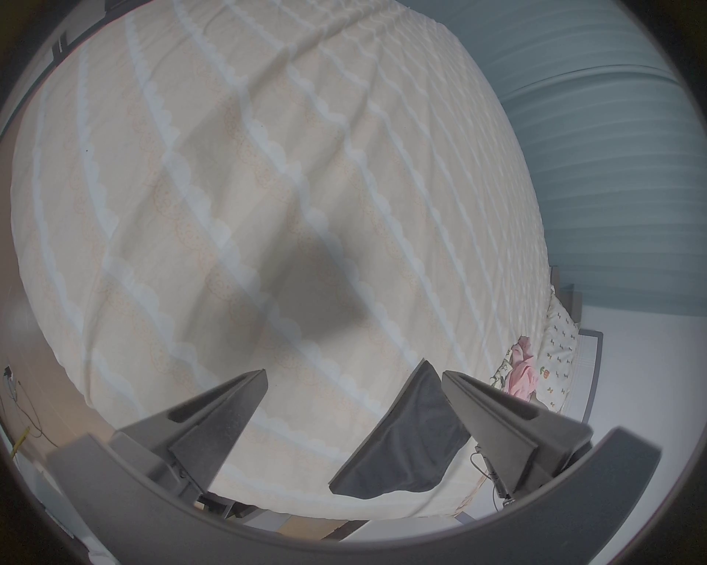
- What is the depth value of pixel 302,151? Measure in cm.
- 15.0 centimeters.
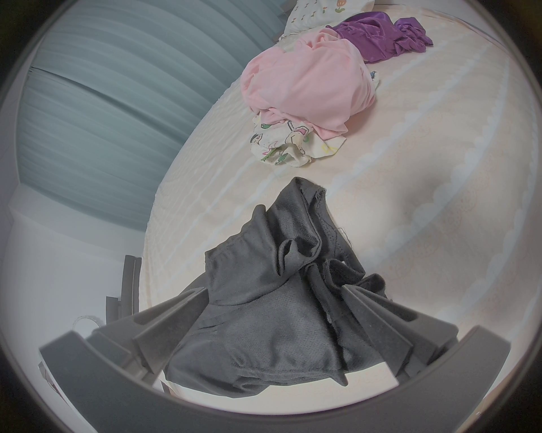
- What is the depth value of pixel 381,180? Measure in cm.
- 11.4 centimeters.
